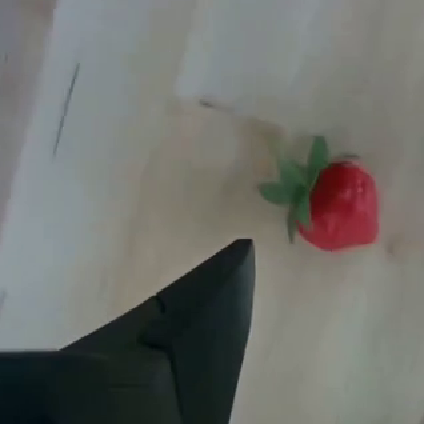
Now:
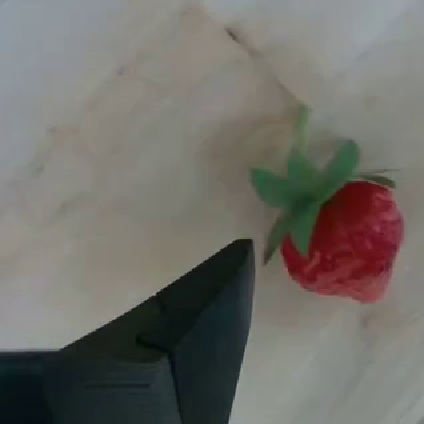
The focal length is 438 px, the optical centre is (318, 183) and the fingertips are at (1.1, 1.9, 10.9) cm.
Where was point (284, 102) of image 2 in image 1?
[257, 130]
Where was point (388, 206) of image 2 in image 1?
[359, 172]
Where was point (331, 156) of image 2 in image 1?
[308, 153]
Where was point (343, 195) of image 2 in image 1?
[323, 179]
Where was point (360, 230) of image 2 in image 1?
[346, 196]
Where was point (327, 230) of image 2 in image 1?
[321, 206]
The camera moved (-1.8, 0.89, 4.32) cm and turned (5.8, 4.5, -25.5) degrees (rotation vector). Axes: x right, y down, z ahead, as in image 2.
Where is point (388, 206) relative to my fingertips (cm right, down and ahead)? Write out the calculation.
In image 1: (359, 172)
Lens distortion: small
Corrected for the turn = (359, 172) rotated by (-5.8, -4.5, 25.5) degrees = (317, 226)
Shift in x = 317 - 388 = -71 px
Pixels from centre = 317 - 318 = -1 px
Depth = (focal length * move right - pixels from centre * move ahead) / shift = (438 * (-1.8) - (-1) * 4.32) / (-71) = (-788.4 - (-4.32)) / (-71) = -784.08 / (-71) = 11.0 cm
Right of the camera = (x - centre x) * depth / focal length = (388 - 318) * 11.0 / 438 = 1.8 cm
Down from the camera = (y - centre y) * depth / focal length = (206 - 183) * 11.0 / 438 = 0.6 cm
Offset = (right, down, depth) - fingertips = (1.8, 0.6, 11.0) - (1.1, 1.9, 10.9) = (0.7, -1.3, 0.1) cm
Between the fingers? maybe
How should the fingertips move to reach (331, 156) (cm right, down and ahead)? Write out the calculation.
In image 1: (308, 153)
Lens distortion: small
Corrected for the turn = (308, 153) rotated by (-5.8, -4.5, 25.5) degrees = (279, 187)
Shift in x = 279 - 331 = -52 px
Pixels from centre = 279 - 318 = -39 px
Depth = (focal length * move right - pixels from centre * move ahead) / shift = (438 * (-1.8) - (-39) * 4.32) / (-52) = (-788.4 - (-168.48)) / (-52) = -619.92 / (-52) = 11.9 cm
Right of the camera = (x - centre x) * depth / focal length = (331 - 318) * 11.9 / 438 = 0.4 cm
Down from the camera = (y - centre y) * depth / focal length = (156 - 183) * 11.9 / 438 = -0.7 cm
Offset = (right, down, depth) - fingertips = (0.4, -0.7, 11.9) - (1.1, 1.9, 10.9) = (-0.7, -2.6, 1.0) cm
Between the fingers? no
